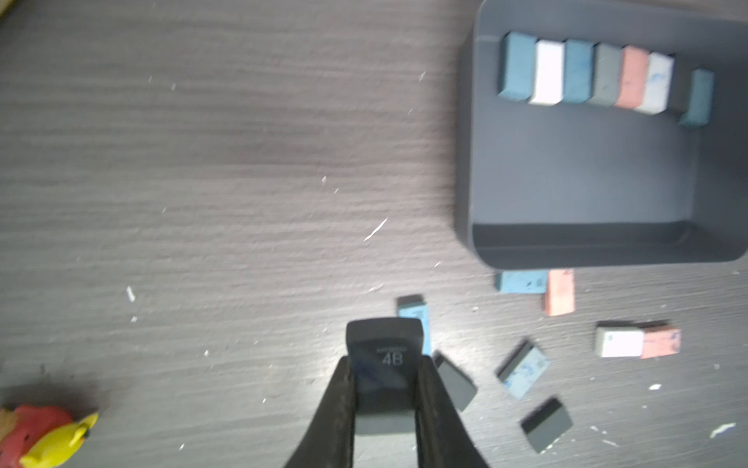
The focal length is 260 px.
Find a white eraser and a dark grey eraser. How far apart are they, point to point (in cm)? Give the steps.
White eraser: at (549, 49), depth ≈ 21.6 cm
Dark grey eraser: at (549, 421), depth ≈ 24.5 cm
Difference in the image plane ≈ 30.9 cm
Depth difference = 24.5 - 21.6 = 2.9 cm
Distance = √(difference in the image plane² + depth difference²) = √(30.9² + 2.9²) = 31.0 cm
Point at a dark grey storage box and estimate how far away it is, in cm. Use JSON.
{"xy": [588, 186], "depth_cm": 24.2}
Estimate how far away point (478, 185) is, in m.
0.23
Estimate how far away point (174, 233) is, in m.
0.19
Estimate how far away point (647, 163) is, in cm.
25.1
